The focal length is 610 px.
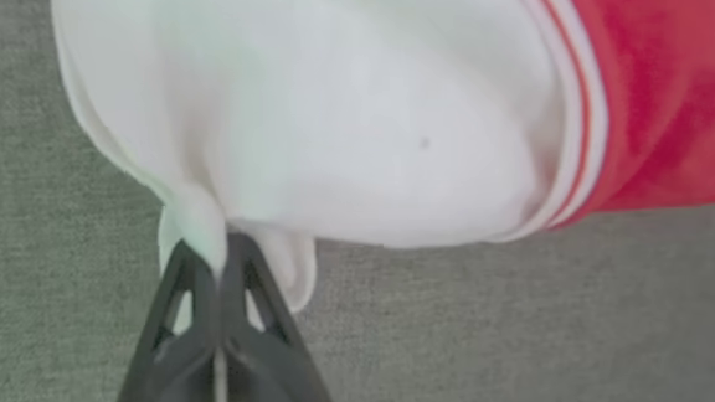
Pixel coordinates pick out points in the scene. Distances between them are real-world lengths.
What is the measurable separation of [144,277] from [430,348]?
81 mm

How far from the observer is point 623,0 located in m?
0.149

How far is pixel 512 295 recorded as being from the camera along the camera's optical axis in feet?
0.604

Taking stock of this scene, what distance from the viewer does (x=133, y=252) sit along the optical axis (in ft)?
0.456

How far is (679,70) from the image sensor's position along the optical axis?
0.156 meters

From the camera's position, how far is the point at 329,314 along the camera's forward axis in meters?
0.163

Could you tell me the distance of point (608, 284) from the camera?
196 mm

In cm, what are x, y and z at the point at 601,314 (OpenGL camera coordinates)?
(6.9, -3.3, -19.8)

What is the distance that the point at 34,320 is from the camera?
0.133 m

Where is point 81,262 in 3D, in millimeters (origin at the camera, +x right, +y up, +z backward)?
(-64, -15, -135)

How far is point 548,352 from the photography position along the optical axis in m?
0.194

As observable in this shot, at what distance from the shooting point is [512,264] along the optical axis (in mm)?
181

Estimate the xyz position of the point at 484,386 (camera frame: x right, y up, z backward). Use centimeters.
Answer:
(3.5, -5.3, -18.9)
